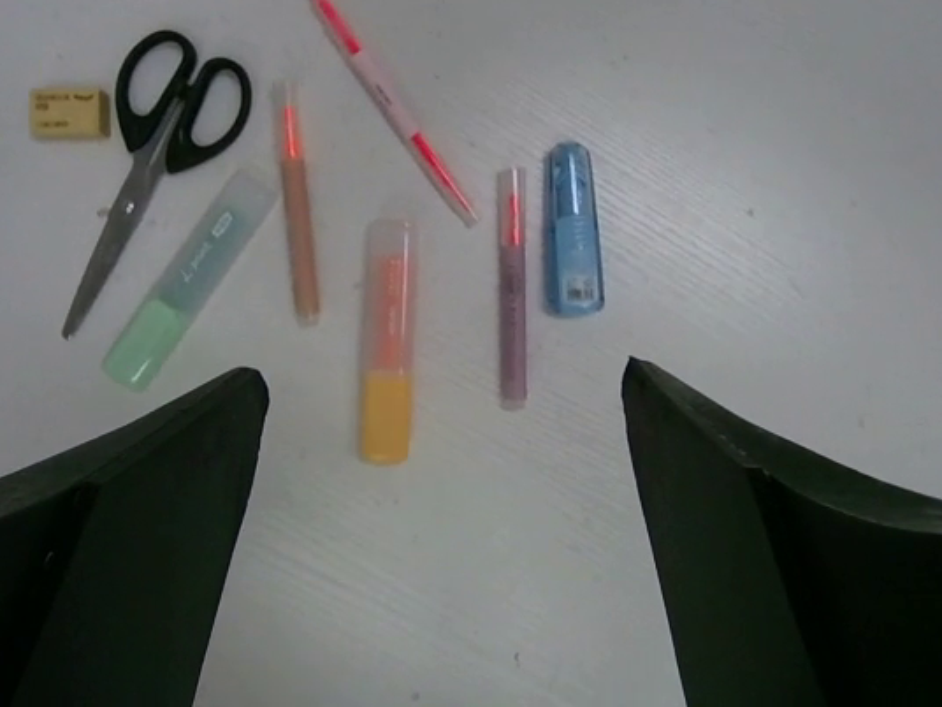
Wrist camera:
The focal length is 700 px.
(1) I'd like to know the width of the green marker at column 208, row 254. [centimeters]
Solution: Around 2.5 centimeters, I'd say.
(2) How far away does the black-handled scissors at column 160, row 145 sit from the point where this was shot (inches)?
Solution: It's roughly 13.2 inches from the lens.
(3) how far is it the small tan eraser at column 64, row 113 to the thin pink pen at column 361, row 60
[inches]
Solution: About 5.6 inches, straight-line.
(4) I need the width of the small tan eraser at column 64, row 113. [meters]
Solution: Looks like 0.023 meters.
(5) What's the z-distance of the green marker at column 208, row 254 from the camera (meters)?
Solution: The green marker at column 208, row 254 sits about 0.328 meters away.
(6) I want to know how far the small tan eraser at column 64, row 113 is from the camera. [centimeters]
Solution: The small tan eraser at column 64, row 113 sits about 32.6 centimeters away.
